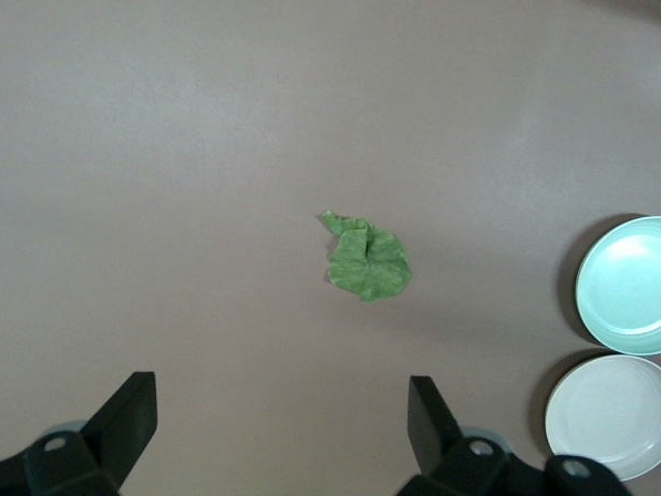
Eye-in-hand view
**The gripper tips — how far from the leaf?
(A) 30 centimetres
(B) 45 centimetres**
B

